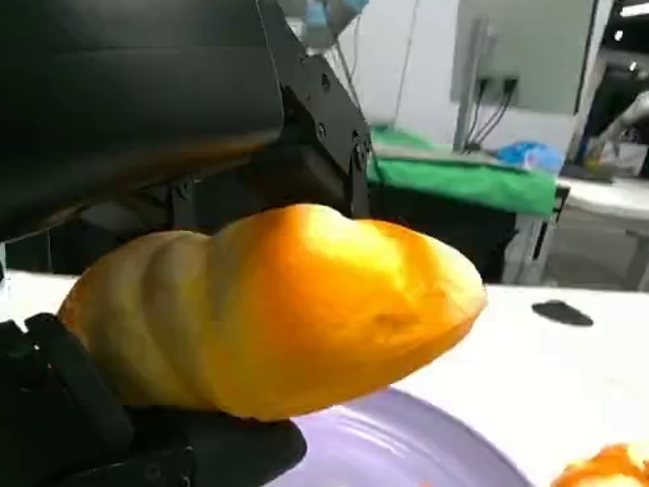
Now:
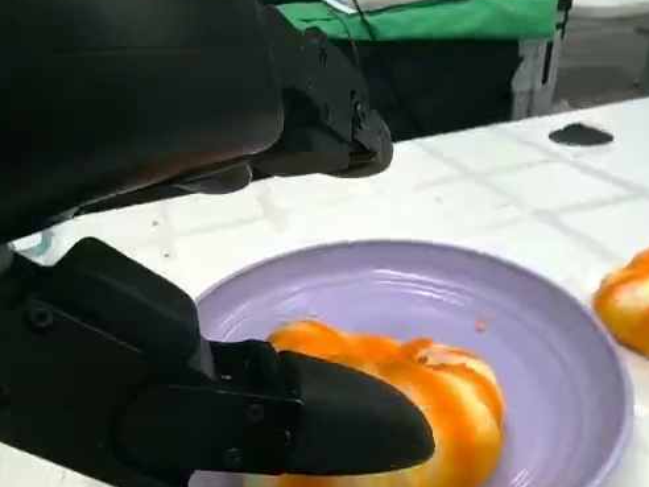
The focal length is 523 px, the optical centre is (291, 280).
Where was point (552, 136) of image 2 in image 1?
[534, 307]
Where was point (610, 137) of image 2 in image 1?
[589, 322]
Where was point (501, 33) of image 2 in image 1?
[501, 204]
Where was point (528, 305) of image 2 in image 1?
[481, 479]
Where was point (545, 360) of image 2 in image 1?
out of view
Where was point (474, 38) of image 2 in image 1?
[475, 203]
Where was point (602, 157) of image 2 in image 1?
[579, 338]
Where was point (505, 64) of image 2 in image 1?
[501, 232]
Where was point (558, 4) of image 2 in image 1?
[556, 192]
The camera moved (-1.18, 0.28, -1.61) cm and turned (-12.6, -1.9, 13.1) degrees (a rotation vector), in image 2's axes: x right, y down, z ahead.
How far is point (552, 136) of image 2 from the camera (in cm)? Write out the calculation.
Same point in image 1: (534, 307)
Lens distortion: small
With the camera's turn undone = (534, 307) rotated by (12.6, 1.9, -13.1) degrees = (548, 131)
Parallax in y = 131 - 136 = -5 px, too small to triangulate
Depth by eye ~ 53.3 cm
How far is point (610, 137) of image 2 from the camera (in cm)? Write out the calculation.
Same point in image 1: (589, 322)
Lens distortion: small
With the camera's turn undone = (589, 322) rotated by (12.6, 1.9, -13.1) degrees = (607, 133)
Parallax in y = 133 - 137 = -4 px, too small to triangulate
Depth by eye ~ 51.1 cm
